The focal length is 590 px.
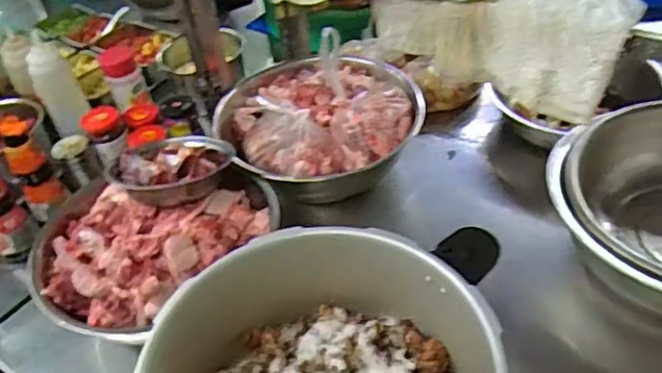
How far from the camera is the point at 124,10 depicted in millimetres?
1479

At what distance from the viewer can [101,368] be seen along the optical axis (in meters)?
0.876

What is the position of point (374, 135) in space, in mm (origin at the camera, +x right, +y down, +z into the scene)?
(67, -78, 916)

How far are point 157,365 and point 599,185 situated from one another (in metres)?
0.670

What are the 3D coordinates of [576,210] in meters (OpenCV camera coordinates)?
(0.315, 0.031, 0.760)

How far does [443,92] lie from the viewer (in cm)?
112.3

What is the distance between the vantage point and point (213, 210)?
83.0cm

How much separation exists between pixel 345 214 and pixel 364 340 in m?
0.391

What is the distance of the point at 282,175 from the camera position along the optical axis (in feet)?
3.113

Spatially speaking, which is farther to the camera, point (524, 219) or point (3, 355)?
point (524, 219)

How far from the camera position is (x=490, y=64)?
0.688 metres

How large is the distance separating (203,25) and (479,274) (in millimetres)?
625

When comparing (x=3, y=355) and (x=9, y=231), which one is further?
(x=9, y=231)

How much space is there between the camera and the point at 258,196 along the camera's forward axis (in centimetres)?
90.2

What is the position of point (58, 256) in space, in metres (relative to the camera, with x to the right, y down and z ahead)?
(-0.377, 0.097, 0.819)

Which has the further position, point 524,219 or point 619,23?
point 524,219

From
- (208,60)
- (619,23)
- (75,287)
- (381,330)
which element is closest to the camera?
(619,23)

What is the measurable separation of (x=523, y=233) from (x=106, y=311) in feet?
2.073

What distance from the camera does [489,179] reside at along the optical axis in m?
1.008

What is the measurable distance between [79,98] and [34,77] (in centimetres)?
9.0

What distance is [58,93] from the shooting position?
1071 mm

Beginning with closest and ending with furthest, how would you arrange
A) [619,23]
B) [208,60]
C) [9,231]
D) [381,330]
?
[619,23]
[381,330]
[9,231]
[208,60]

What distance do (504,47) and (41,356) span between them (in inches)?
28.30
